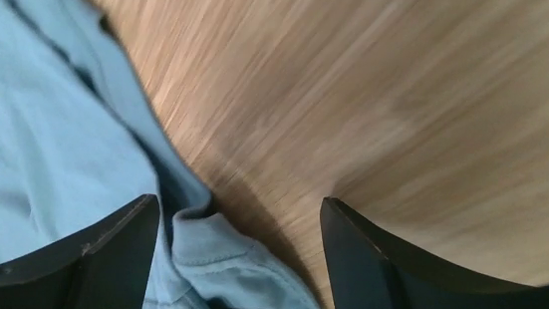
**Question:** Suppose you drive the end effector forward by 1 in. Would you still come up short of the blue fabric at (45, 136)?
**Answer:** Yes.

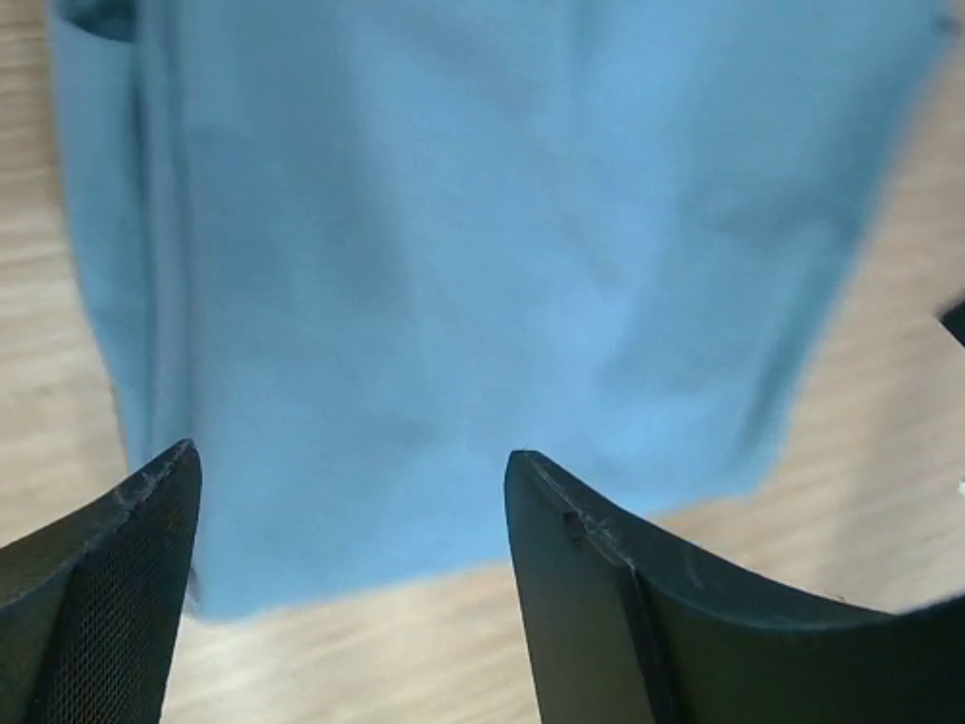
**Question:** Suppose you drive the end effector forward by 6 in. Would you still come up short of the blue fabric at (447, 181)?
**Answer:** No.

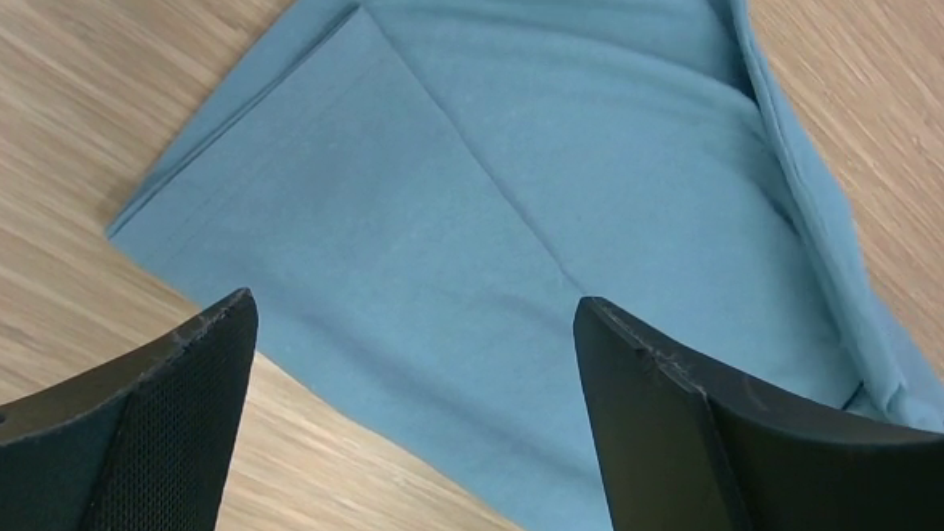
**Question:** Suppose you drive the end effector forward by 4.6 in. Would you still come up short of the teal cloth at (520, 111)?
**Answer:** Yes.

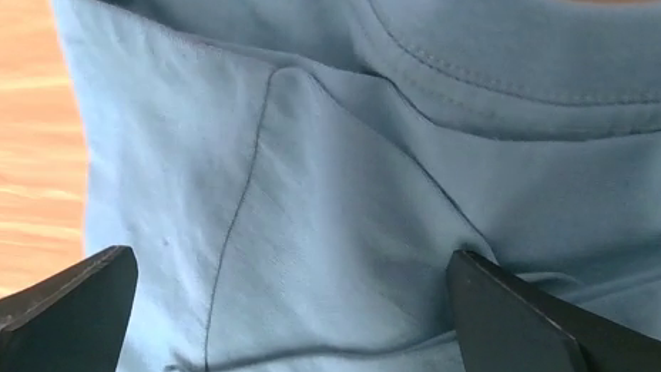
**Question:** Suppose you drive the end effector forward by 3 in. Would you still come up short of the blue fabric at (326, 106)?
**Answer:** No.

